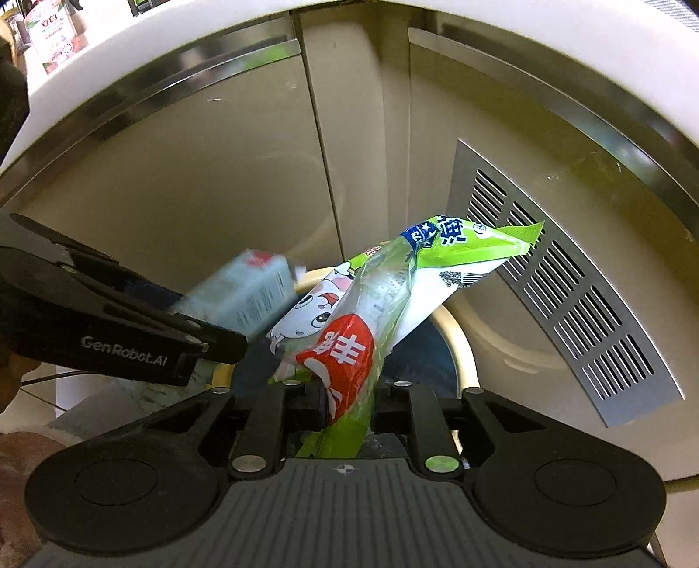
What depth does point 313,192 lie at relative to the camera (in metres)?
0.330

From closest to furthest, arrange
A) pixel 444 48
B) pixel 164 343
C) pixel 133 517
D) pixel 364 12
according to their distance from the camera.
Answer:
pixel 133 517
pixel 164 343
pixel 444 48
pixel 364 12

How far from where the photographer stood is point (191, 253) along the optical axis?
308 mm

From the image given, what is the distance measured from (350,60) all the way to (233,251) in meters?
0.225

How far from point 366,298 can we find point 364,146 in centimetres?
24.1

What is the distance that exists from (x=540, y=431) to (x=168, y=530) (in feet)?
0.253

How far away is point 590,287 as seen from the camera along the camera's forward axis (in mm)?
153

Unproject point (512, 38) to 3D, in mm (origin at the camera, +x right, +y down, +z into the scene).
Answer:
(76, -116, 104)

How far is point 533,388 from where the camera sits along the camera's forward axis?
253mm

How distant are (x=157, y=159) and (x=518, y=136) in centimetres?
26.1

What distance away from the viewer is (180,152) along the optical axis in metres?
0.224

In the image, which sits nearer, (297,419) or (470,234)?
(297,419)

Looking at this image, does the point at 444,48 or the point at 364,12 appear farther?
the point at 364,12

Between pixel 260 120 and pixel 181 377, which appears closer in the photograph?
pixel 181 377

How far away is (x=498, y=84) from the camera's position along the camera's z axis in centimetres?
14.7

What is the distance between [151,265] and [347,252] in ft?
0.803

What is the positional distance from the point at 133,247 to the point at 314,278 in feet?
0.683

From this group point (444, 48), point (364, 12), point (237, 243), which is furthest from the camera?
point (237, 243)

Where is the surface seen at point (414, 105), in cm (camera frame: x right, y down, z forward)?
(5.4, -15.0, 23.4)

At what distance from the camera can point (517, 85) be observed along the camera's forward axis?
0.439 ft

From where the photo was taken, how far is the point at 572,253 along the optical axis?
158 mm

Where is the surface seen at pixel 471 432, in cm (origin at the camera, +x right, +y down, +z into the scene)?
(3.1, 3.6, 7.3)

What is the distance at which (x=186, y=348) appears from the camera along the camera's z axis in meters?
0.122
